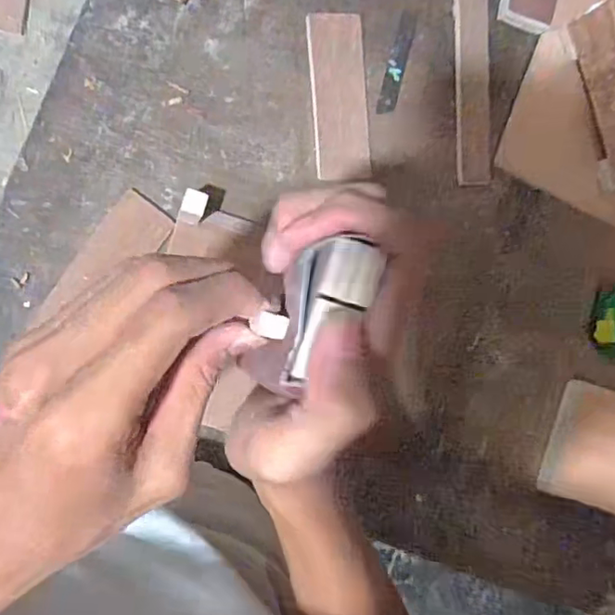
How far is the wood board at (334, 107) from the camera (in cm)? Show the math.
Endpoints: (333, 13), (344, 180)
True size ≈ 15.2 cm
Size in the image = √((344 - 333)² + (180 - 13)²) = 167 px
Focal length ≈ 570 px
Distance from the camera = focal length × true size / size in the image = 570 × 15.2 / 167 = 51.9 cm
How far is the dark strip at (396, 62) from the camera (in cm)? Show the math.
Endpoints: (410, 11), (383, 114)
True size ≈ 9.9 cm
Size in the image = √((410 - 383)² + (114 - 11)²) = 106 px
Distance from the camera = focal length × true size / size in the image = 570 × 9.9 / 106 = 53.2 cm
